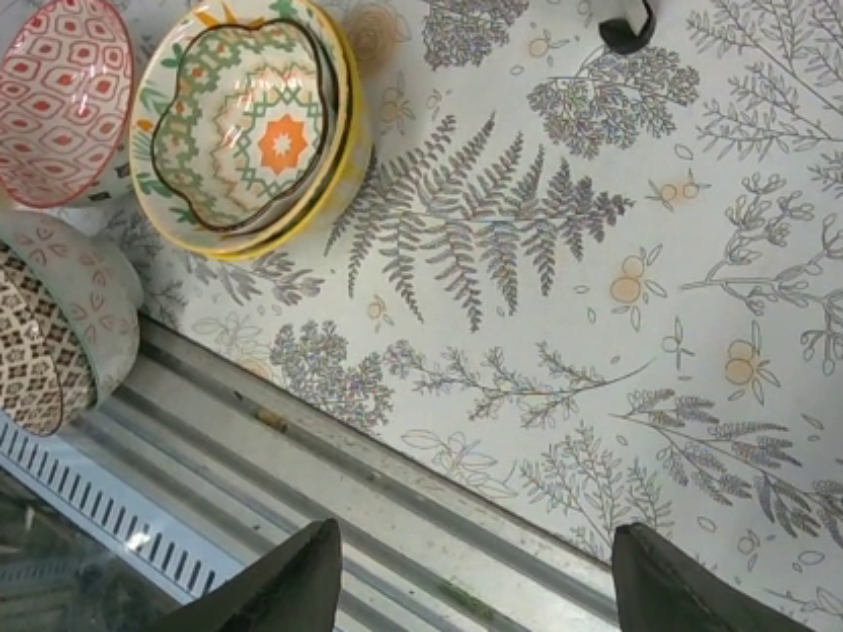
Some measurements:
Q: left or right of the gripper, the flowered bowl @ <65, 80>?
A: left
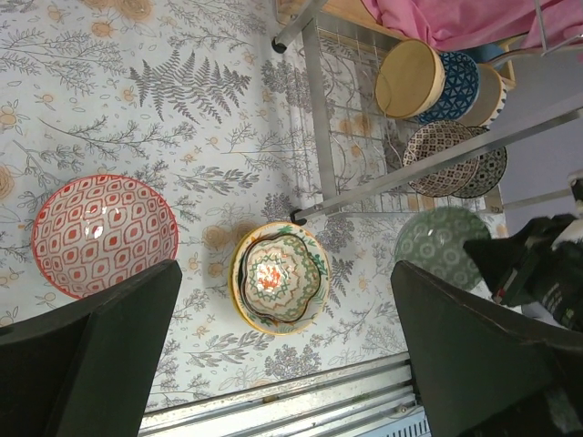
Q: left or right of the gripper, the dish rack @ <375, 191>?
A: right
